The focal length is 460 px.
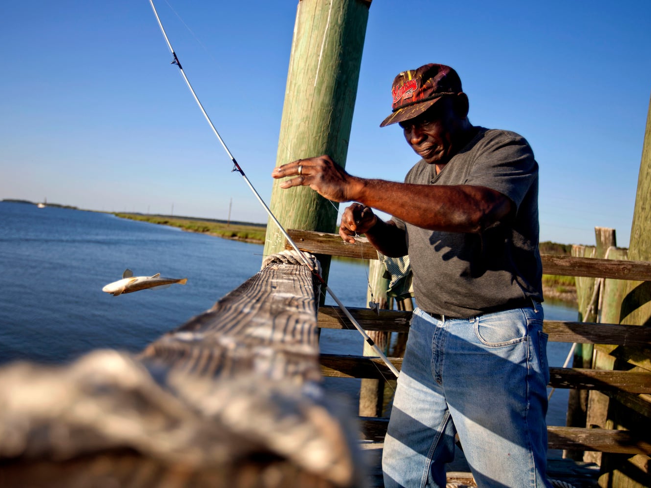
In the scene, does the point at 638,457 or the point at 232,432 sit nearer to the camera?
the point at 232,432

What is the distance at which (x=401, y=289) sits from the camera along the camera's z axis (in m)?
3.33

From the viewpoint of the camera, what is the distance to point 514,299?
2.05 metres

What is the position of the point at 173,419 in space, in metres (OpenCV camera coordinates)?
(-0.14, 0.16, 0.42)

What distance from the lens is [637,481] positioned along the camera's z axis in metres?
3.46

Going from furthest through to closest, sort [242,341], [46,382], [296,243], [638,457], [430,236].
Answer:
1. [638,457]
2. [296,243]
3. [430,236]
4. [242,341]
5. [46,382]

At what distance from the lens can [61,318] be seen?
1252cm

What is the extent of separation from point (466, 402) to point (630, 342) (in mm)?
2018

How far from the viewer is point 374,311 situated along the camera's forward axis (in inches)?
128

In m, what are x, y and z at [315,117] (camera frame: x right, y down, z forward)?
(-0.06, -0.82, 2.96)

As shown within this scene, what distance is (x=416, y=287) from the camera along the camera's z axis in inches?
97.6

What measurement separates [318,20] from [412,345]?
2.08m

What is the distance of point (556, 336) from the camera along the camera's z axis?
3.23m

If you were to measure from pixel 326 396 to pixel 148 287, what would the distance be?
3.10 m

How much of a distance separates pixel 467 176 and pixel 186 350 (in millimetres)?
1813

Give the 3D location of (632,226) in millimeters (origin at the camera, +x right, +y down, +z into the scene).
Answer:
(2593, -151, 3847)

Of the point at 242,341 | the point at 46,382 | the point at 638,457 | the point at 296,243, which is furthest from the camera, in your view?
the point at 638,457

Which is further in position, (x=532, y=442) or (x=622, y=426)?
(x=622, y=426)

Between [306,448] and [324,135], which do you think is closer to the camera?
[306,448]

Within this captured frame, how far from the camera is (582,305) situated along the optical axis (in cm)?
622

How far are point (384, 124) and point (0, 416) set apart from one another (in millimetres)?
2329

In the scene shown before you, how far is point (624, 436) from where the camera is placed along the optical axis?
3415 mm

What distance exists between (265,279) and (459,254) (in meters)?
0.94
